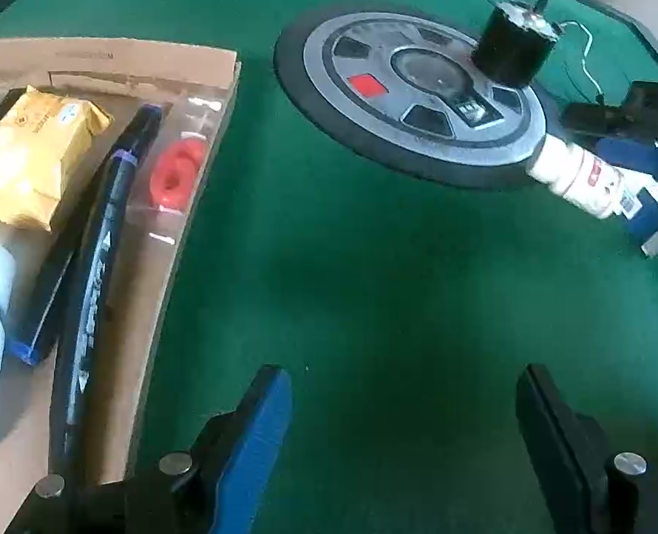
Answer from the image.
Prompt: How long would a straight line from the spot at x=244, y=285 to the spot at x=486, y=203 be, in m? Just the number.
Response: 0.14

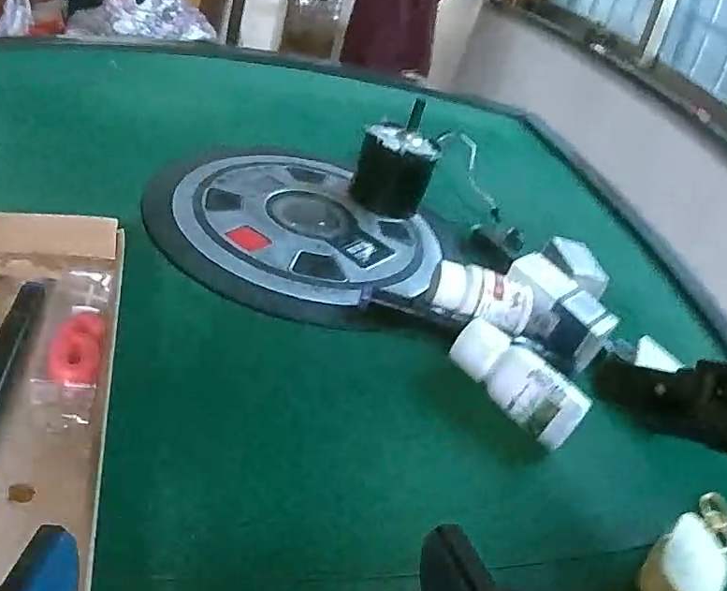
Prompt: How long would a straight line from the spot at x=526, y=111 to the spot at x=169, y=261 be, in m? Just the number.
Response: 0.72

